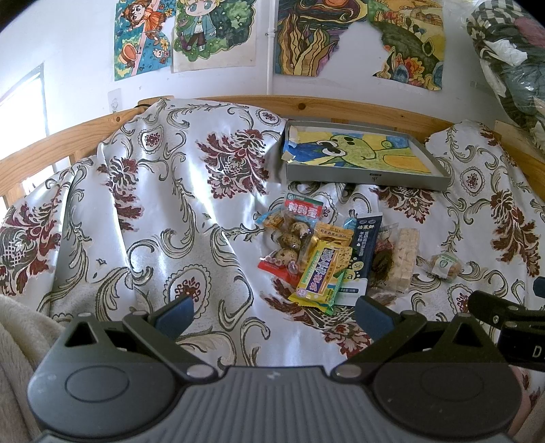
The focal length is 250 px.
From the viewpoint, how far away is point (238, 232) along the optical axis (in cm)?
37.6

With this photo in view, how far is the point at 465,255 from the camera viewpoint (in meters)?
0.345

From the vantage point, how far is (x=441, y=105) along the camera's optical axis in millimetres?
593

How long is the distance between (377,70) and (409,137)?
8.86 inches

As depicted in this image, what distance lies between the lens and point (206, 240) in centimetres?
31.6

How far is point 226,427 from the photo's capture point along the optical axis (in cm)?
4.0

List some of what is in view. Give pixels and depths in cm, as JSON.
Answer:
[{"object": "small round biscuit", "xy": [445, 266], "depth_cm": 30.2}, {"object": "grey tray", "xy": [366, 179], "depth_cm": 44.4}, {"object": "quail egg pack", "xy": [290, 239], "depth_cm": 35.6}, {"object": "flowered cloth", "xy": [153, 204], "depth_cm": 36.3}]

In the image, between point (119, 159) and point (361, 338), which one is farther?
point (119, 159)

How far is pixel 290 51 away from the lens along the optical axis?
57.4 cm

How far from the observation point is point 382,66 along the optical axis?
0.567 metres

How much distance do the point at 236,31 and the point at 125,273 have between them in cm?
70.9

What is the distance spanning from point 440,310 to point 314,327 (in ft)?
0.543

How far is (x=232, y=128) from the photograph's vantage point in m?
0.490

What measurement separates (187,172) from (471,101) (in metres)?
0.889

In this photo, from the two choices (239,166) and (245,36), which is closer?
(239,166)

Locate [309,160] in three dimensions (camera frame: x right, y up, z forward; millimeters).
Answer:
(75, 163, 520)

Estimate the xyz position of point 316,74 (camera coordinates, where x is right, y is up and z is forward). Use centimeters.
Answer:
(12.1, 46.4, 60.8)

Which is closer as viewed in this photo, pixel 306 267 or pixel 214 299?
pixel 214 299
